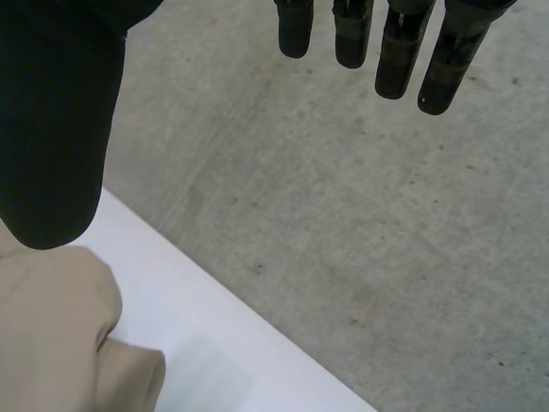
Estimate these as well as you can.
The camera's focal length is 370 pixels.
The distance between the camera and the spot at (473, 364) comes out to 637 mm.
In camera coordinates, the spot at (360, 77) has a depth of 640 mm.
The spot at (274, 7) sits 666 mm from the camera.
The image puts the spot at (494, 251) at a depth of 613 mm.
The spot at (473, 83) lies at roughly 598 mm from the camera.
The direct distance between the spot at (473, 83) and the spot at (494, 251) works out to 280 mm.
